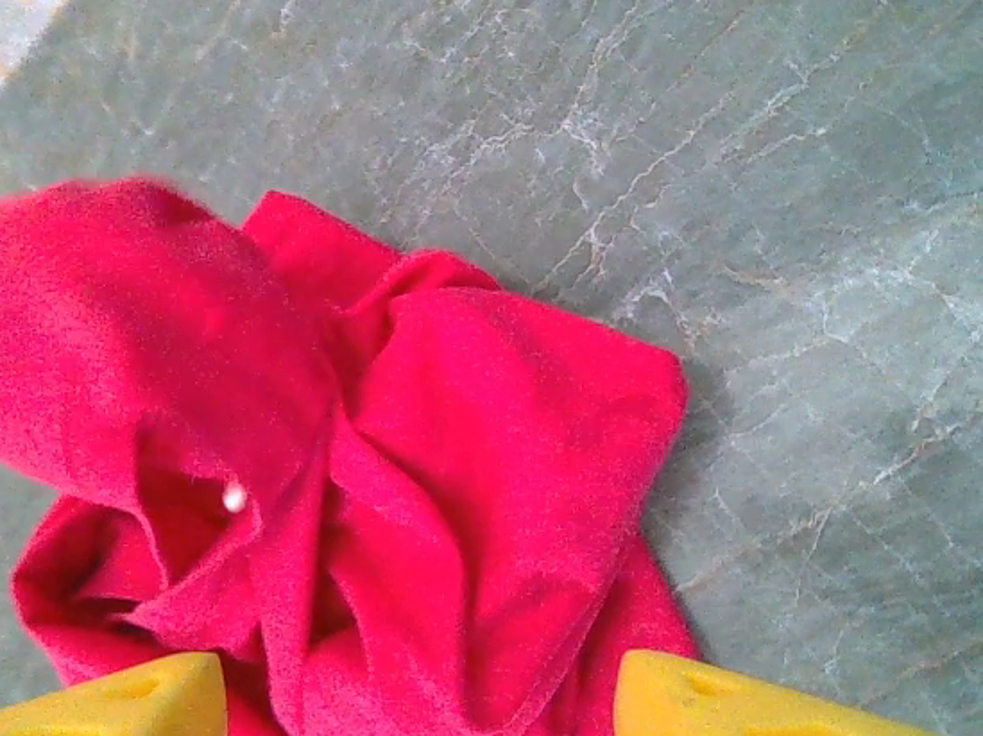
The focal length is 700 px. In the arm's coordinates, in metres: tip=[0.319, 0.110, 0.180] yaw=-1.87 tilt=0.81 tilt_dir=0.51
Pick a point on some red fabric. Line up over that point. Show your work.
Red fabric: at (428, 590)
Going straight down, the gripper lands at: (727, 560)
Offset right in the picture ~ -0.071 m
Offset up in the picture ~ -0.007 m
Picture right, in the arm's axes = (cos(yaw), sin(yaw)) = (cos(-1.87), sin(-1.87)) = (-0.295, -0.956)
Picture up, in the arm's axes = (-sin(yaw), cos(yaw)) = (0.956, -0.295)
Move = offset right * picture right + offset up * picture up = -0.071 * (-0.295, -0.956) + (-0.007) * (0.956, -0.295) = (0.014, 0.070) m
Goal = tip + move = (0.319, 0.110) + (0.014, 0.070) = (0.333, 0.180) m
Length of the move = sqrt(0.014**2 + 0.070**2) = 0.071 m
Lined up before the move (within 0.02 m)? 0.071 >= 0.02, so no
